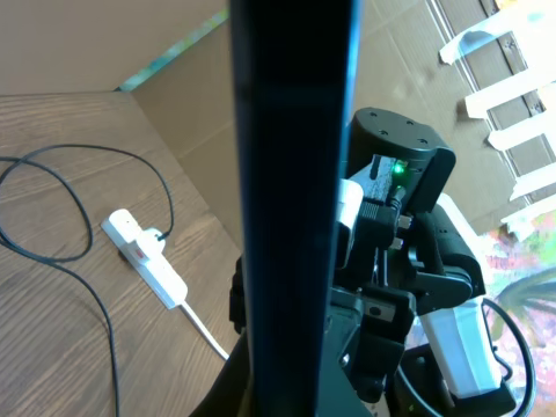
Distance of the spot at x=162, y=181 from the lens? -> 92.0 centimetres
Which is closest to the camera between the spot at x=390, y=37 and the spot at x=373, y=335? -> the spot at x=373, y=335
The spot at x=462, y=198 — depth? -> 98.0 centimetres
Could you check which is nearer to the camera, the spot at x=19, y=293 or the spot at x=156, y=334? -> the spot at x=19, y=293
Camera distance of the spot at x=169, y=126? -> 101.5 centimetres
